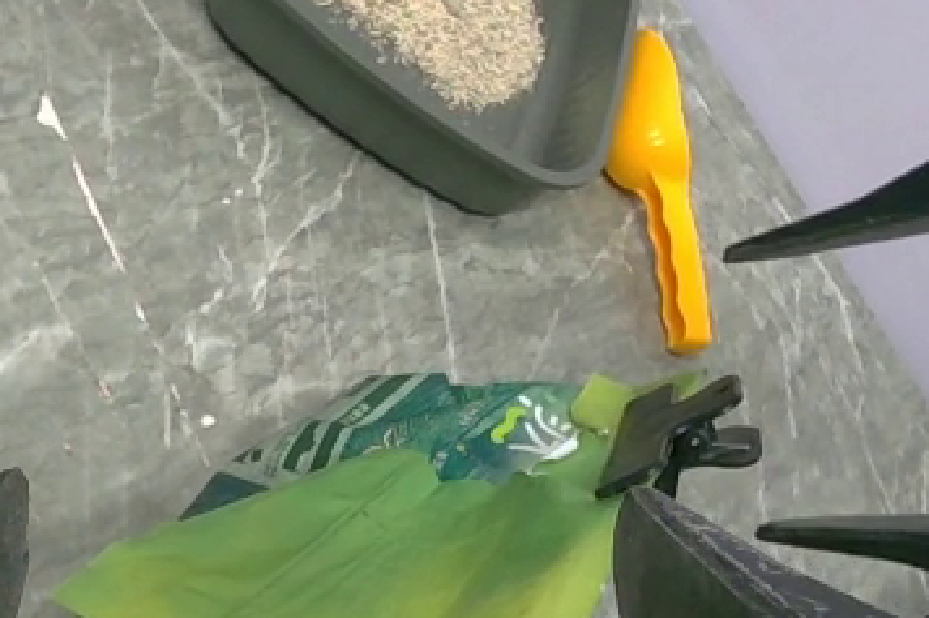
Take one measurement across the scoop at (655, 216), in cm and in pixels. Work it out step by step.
Physical size ≈ 19.8 cm
Endpoints: (634, 52), (672, 349)
Size in the image = √((672 − 634)² + (349 − 52)²) = 299 px
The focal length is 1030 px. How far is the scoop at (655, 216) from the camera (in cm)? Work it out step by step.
Depth = focal length × physical size ÷ size in the image = 1030 × 19.8 ÷ 299 = 68.2 cm
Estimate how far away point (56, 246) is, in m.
0.44
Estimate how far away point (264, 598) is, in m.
0.24
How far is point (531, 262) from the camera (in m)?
0.60
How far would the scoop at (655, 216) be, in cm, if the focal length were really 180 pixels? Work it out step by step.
Depth = focal length × physical size ÷ size in the image = 180 × 19.8 ÷ 299 = 11.9 cm
